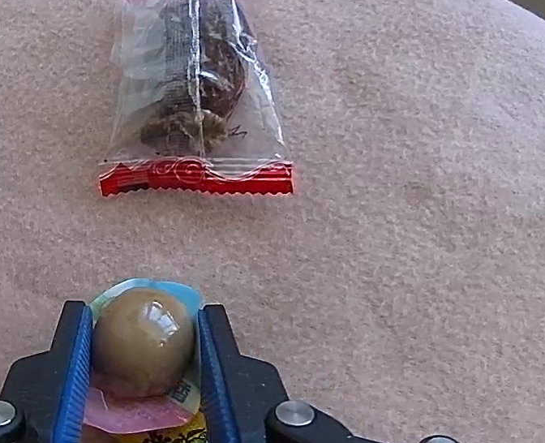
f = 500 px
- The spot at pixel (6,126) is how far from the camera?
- The spot at pixel (6,126) has a depth from the camera of 14.8 centimeters.
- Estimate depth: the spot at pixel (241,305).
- The spot at pixel (241,305) is at a depth of 13.7 centimeters.
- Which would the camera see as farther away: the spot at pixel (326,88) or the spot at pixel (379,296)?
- Between the spot at pixel (326,88) and the spot at pixel (379,296), the greater distance from the camera belongs to the spot at pixel (326,88).
